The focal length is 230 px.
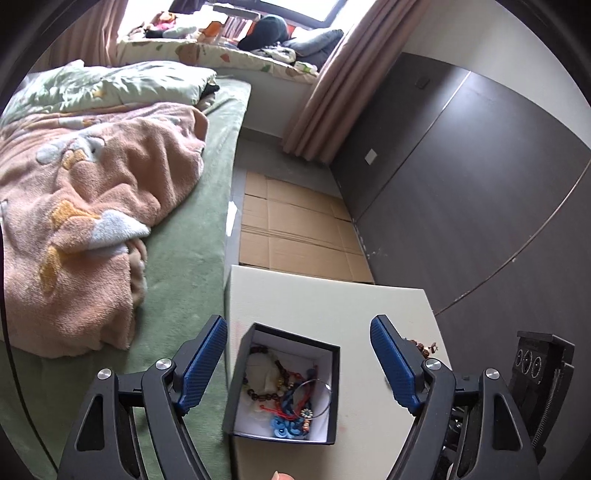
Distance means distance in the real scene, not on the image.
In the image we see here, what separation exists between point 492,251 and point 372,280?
0.649 meters

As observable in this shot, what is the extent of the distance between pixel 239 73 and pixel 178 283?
151.2 cm

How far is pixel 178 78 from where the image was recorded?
475 millimetres

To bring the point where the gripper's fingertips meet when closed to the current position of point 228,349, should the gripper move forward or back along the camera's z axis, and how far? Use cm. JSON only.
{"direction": "forward", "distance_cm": 11.4}

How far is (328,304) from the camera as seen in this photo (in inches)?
13.76

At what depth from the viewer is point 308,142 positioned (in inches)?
58.63

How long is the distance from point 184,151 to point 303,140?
1305 mm

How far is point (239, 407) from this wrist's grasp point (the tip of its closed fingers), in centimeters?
15.8

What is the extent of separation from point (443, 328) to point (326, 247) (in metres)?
0.675

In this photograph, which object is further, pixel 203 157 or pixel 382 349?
pixel 203 157

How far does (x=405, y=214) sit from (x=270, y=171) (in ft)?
2.806

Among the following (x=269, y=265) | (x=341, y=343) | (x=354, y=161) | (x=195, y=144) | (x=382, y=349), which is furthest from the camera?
(x=354, y=161)

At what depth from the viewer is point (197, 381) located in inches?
2.87

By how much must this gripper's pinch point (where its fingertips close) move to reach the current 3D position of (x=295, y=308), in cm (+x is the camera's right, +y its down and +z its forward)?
(-0.2, 3.8, 19.0)

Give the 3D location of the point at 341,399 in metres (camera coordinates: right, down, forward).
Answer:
(0.060, 0.190, 0.257)

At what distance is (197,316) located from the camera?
25.1 cm

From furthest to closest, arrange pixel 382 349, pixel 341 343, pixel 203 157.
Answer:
pixel 203 157 > pixel 341 343 > pixel 382 349

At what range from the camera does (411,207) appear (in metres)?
0.969

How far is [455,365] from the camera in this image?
613 millimetres

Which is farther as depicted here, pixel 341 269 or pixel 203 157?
pixel 341 269

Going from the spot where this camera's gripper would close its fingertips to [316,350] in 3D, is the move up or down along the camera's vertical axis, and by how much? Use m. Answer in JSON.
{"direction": "down", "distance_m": 0.073}

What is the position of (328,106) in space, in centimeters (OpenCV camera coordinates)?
(21.1, -101.0, 127.7)

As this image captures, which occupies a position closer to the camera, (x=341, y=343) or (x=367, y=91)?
(x=341, y=343)

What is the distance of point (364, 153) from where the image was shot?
136.2 cm

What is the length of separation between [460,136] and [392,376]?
108.3cm

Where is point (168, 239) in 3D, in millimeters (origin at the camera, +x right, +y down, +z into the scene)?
(-186, -25, 290)

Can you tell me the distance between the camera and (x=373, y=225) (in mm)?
1208
